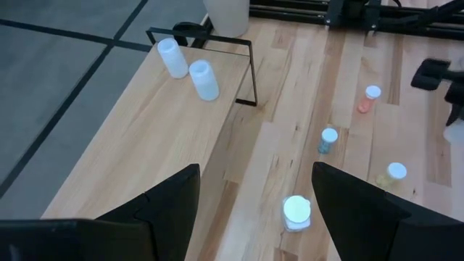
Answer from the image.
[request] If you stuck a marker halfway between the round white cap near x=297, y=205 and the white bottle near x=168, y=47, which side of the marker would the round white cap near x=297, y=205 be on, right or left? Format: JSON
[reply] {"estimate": "right"}
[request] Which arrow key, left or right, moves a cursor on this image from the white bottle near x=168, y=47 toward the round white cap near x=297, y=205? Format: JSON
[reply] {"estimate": "right"}
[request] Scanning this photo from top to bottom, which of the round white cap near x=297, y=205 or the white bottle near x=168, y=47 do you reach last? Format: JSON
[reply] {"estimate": "the round white cap"}
